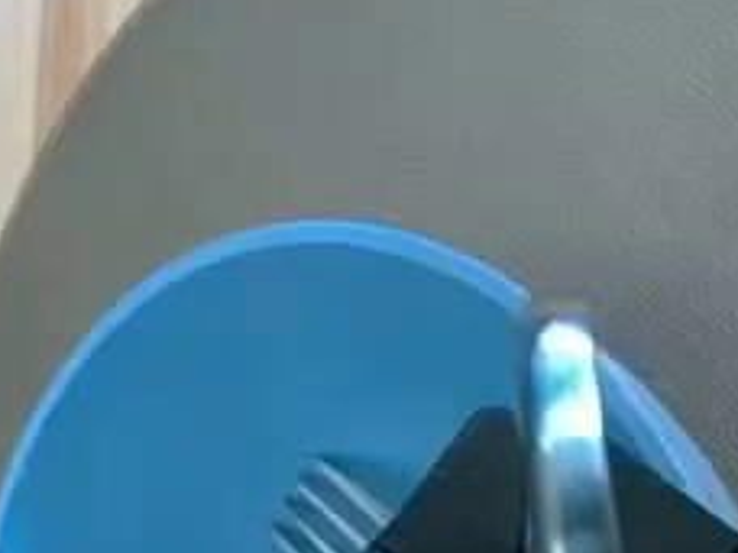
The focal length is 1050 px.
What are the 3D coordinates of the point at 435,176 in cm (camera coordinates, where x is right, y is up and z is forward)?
(1.5, 2.2, 23.8)

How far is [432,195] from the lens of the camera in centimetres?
23.8

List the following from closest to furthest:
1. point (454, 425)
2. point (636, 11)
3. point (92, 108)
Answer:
point (454, 425) < point (636, 11) < point (92, 108)

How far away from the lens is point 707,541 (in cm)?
7.4

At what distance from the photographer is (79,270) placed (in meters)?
0.311

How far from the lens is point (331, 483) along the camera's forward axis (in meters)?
0.216

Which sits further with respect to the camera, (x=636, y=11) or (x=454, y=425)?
(x=636, y=11)

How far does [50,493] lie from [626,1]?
0.148 meters

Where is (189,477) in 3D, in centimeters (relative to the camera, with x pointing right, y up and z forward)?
(-3.4, -3.9, 20.8)

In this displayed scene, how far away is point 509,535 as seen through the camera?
3.00 inches

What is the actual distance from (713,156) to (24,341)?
0.213 meters

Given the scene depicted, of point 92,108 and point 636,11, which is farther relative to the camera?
point 92,108

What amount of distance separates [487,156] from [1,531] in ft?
0.401

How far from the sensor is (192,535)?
0.214 meters

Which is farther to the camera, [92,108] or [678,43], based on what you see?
[92,108]

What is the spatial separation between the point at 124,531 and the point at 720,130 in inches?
5.43

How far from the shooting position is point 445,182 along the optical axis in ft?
0.775

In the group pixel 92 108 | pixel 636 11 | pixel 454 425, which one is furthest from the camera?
pixel 92 108

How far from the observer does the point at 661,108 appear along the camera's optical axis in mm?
206

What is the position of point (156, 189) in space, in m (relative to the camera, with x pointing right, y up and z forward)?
(-0.057, 0.024, 0.295)

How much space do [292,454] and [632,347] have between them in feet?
0.231

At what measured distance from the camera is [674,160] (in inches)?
7.98

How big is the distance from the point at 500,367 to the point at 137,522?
83 millimetres
